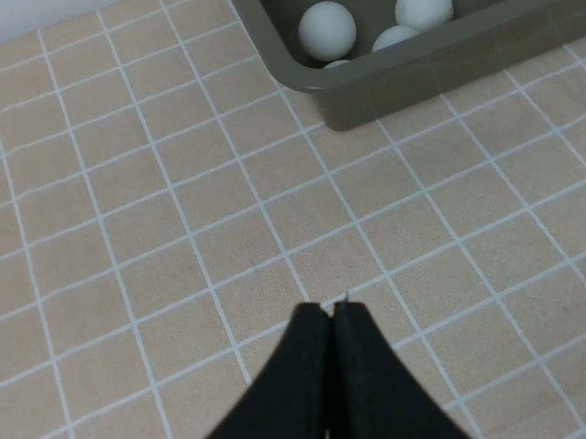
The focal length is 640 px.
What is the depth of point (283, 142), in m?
0.424
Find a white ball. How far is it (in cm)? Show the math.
Location: (329, 22)
Endpoints: (298, 31), (355, 31)
Size in pixels = 355 − 298 = 57 px
Physical size ≈ 3.9 cm
Distance = focal length × physical size / size in pixels = 640 × 3.9 / 57 = 43.8 cm
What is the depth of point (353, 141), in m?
0.420
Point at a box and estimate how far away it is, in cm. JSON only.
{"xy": [529, 8], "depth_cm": 34.5}
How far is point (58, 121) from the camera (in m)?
0.449
